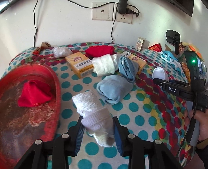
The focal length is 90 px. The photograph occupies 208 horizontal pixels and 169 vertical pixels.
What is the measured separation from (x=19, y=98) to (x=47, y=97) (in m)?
0.10

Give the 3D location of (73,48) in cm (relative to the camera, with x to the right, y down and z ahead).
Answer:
(-12.6, -15.8, 35.6)

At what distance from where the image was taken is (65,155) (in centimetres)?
4.6

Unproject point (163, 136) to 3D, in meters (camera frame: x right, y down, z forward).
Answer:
(0.138, 0.111, 0.149)

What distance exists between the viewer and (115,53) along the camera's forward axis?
28.8cm

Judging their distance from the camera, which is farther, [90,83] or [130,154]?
[90,83]

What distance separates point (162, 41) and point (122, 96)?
45.2 centimetres

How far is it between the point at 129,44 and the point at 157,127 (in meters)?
0.39

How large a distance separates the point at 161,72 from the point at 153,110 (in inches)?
4.53

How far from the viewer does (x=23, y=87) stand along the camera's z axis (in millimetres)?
199

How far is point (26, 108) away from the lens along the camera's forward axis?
0.522ft

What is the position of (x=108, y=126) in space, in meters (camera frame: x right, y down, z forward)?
(0.005, 0.046, 0.093)

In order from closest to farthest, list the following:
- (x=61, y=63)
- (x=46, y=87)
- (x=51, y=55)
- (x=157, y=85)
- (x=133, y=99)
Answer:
(x=46, y=87)
(x=133, y=99)
(x=157, y=85)
(x=61, y=63)
(x=51, y=55)

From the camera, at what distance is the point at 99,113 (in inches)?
3.81

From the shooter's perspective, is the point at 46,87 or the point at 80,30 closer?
the point at 46,87

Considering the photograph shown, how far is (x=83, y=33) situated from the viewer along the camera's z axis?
355 millimetres

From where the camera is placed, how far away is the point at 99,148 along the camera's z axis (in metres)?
0.13

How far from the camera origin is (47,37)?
330 mm

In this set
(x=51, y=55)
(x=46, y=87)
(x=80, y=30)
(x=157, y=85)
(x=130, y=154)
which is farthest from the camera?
(x=80, y=30)

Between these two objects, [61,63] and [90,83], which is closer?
[90,83]

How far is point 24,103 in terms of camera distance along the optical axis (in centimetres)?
15.5

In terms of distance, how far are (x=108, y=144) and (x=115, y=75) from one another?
150 millimetres

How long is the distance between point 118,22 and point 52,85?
358mm
